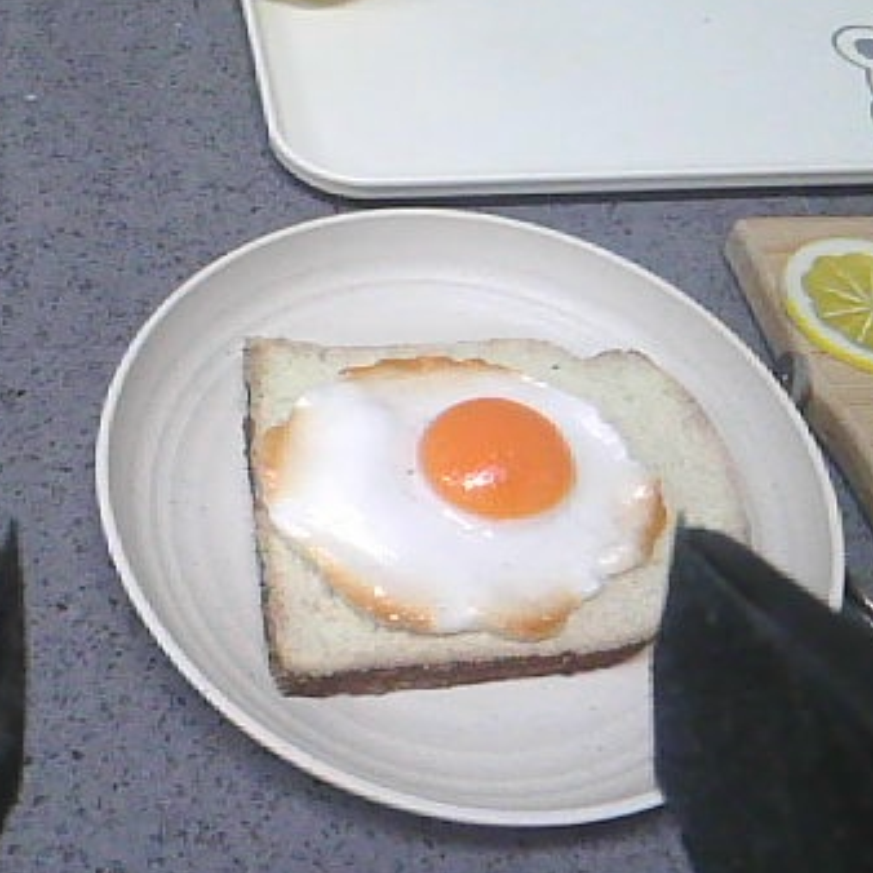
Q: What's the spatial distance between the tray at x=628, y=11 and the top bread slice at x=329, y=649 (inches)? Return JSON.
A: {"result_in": 13.8}
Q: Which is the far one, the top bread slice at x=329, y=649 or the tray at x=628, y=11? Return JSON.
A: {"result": "tray"}
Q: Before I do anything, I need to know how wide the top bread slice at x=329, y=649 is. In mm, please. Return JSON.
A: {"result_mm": 134}
